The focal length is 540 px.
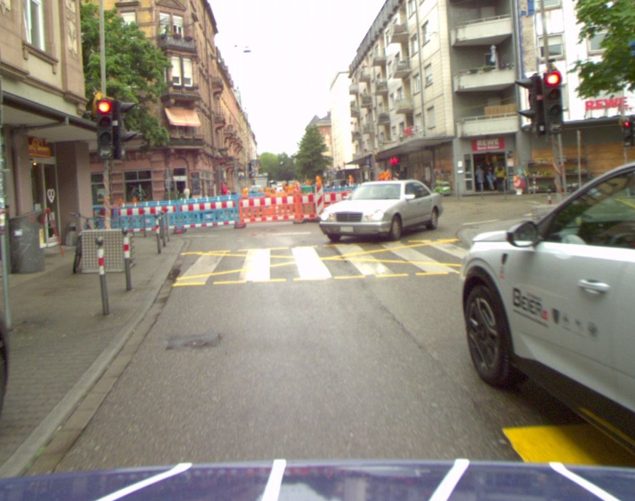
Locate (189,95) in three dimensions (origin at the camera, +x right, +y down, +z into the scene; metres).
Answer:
(-9.12, -10.93, 36.45)

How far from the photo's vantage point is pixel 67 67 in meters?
13.7

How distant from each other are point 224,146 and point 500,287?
56.9 m

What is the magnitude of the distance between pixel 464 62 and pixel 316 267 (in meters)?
25.8

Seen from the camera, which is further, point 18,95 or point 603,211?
point 18,95

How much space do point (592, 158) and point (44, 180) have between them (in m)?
26.8

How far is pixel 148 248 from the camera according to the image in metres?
14.6

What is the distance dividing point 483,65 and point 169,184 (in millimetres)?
20000

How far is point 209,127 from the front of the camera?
1800 inches

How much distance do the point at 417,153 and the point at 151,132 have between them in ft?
65.1

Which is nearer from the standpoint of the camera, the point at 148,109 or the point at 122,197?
the point at 148,109

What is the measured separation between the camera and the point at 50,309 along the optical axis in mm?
7501

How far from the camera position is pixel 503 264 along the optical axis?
382 centimetres

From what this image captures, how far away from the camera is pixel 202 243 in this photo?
15.7 meters

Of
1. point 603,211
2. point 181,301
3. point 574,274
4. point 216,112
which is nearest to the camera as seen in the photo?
point 603,211

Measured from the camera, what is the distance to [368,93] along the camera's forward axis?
185 feet

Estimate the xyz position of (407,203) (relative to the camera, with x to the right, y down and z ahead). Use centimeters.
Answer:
(221, -124, 1376)

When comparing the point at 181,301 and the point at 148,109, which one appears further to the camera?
the point at 148,109

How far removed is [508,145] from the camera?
3143 cm

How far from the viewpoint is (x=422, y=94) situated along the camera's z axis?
36113mm

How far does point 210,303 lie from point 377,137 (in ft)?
161

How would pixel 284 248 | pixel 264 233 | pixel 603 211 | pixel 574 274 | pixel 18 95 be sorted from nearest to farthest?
1. pixel 603 211
2. pixel 574 274
3. pixel 18 95
4. pixel 284 248
5. pixel 264 233

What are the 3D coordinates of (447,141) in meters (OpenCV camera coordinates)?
(7.63, -6.65, 32.43)
